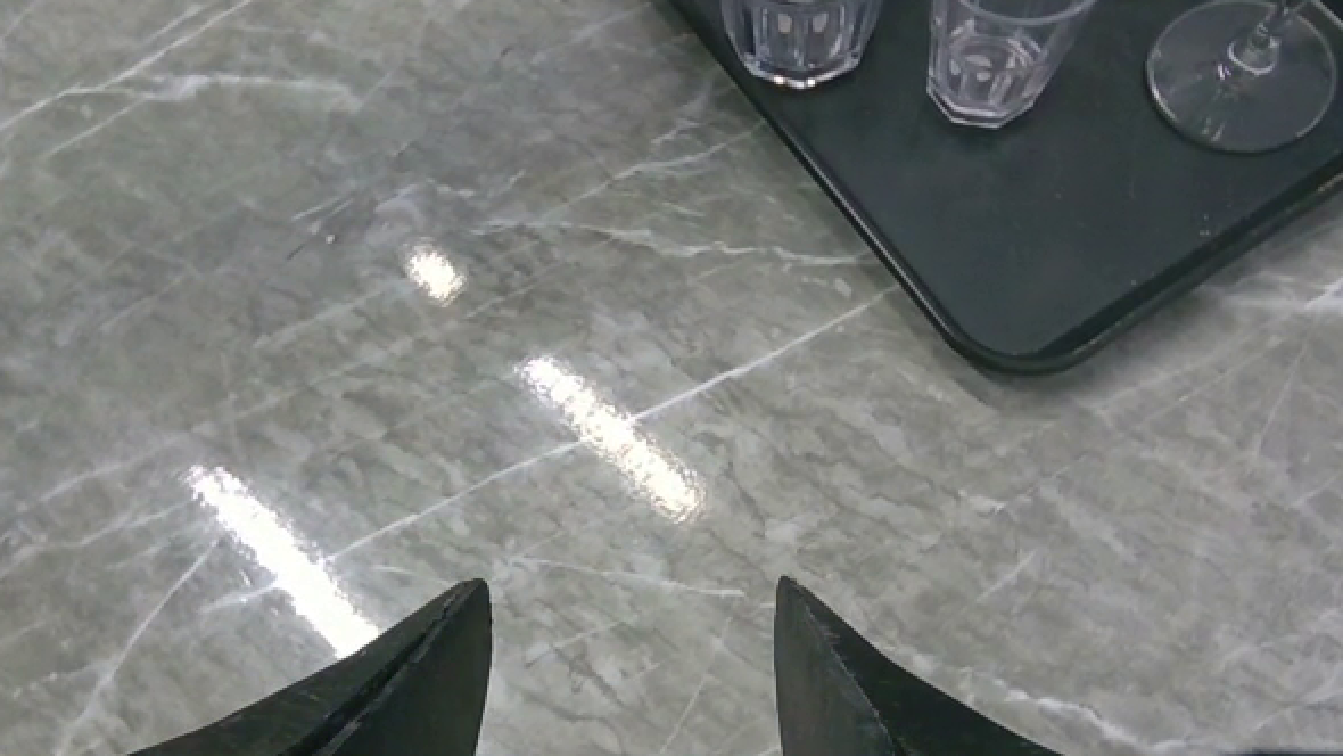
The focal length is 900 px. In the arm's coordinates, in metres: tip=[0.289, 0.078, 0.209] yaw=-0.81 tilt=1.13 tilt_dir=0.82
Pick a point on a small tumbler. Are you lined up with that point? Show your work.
Small tumbler: pixel (802, 10)
Where the gripper would land if lowered straight down: (710, 673)
Offset right in the picture: about 0.042 m
Offset up in the picture: about 0.269 m
Picture right, in the arm's axes = (cos(yaw), sin(yaw)) = (cos(-0.81), sin(-0.81)) = (0.689, -0.724)
Picture up, in the arm's axes = (-sin(yaw), cos(yaw)) = (0.724, 0.689)
Move = offset right * picture right + offset up * picture up = 0.042 * (0.689, -0.724) + 0.269 * (0.724, 0.689) = (0.224, 0.155) m
Target = tip + move = (0.289, 0.078) + (0.224, 0.155) = (0.513, 0.233) m
Length of the move = sqrt(0.224^2 + 0.155^2) = 0.272 m
Lined up (within 0.02 m)? 0.272 >= 0.02, so no
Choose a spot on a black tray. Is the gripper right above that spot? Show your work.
Black tray: pixel (1039, 235)
Where the gripper would land if lowered straight down: (710, 673)
Offset right in the picture: about 0.136 m
Offset up in the picture: about 0.175 m
Picture right, in the arm's axes = (cos(yaw), sin(yaw)) = (cos(-0.81), sin(-0.81)) = (0.689, -0.724)
Picture up, in the arm's axes = (-sin(yaw), cos(yaw)) = (0.724, 0.689)
Move = offset right * picture right + offset up * picture up = 0.136 * (0.689, -0.724) + 0.175 * (0.724, 0.689) = (0.220, 0.022) m
Target = tip + move = (0.289, 0.078) + (0.220, 0.022) = (0.509, 0.100) m
Length of the move = sqrt(0.220^2 + 0.022^2) = 0.221 m
Lined up (within 0.02 m)? 0.221 >= 0.02, so no
